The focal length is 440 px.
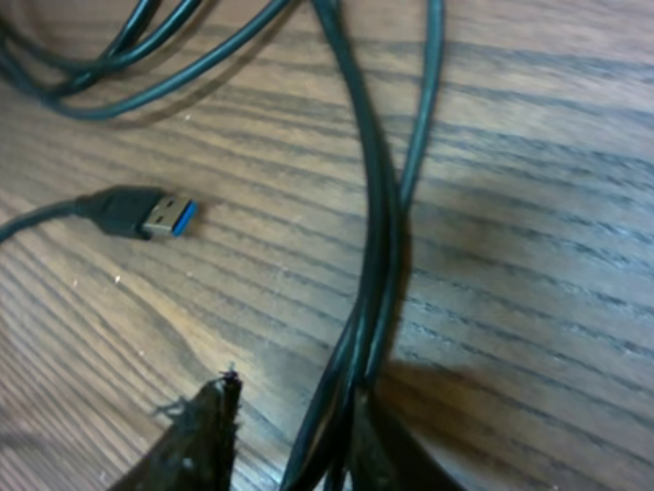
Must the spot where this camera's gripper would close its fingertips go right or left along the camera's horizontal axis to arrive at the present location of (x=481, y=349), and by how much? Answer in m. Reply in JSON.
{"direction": "right", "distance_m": 0.043}

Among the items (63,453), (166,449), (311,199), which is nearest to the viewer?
(166,449)

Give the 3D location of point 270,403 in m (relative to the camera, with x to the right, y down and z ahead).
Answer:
(-0.016, 0.045, 0.125)

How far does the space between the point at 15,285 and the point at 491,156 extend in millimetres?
171

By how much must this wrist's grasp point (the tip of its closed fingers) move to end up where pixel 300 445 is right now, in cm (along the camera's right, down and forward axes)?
(-0.1, 2.0, 2.6)

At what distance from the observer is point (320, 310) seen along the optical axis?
0.122 meters

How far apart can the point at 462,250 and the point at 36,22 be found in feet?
0.603

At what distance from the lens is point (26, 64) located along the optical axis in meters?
0.168

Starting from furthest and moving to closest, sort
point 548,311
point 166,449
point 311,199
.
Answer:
point 311,199 → point 548,311 → point 166,449

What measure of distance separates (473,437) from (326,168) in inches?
3.07

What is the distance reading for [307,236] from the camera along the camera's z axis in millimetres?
125

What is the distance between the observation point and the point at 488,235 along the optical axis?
0.110m

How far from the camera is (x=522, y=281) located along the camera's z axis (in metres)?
0.107

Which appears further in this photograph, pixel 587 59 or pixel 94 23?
pixel 94 23

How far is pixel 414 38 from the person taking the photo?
12.0 centimetres

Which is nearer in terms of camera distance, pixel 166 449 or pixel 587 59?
pixel 166 449

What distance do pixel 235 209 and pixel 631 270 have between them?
0.332 feet

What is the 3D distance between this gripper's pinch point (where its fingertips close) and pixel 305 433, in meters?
0.031

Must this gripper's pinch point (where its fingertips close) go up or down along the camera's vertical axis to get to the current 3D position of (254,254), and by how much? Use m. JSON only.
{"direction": "up", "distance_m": 0.032}

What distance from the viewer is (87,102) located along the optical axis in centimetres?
15.6

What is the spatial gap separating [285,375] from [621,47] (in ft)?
0.379

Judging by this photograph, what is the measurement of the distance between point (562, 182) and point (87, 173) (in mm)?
149

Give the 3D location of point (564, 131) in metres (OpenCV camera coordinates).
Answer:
(0.056, -0.027, 0.107)

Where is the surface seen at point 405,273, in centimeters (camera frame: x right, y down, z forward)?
(2.0, 0.7, 11.6)

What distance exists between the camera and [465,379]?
109mm

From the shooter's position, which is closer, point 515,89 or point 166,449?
point 166,449

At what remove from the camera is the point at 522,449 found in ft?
0.343
